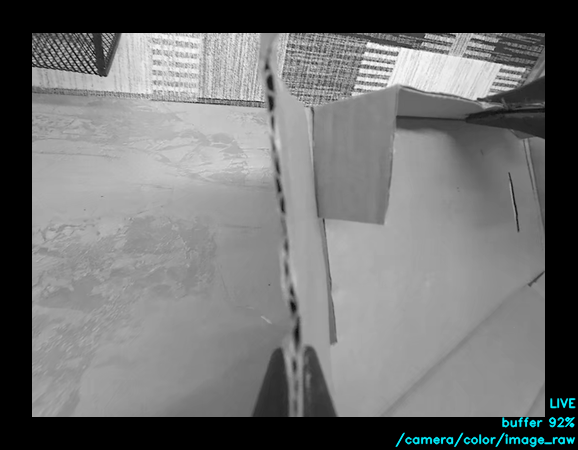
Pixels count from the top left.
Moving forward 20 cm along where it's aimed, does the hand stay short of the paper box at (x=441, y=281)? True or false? False
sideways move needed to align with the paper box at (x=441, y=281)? 9.4 cm to the right
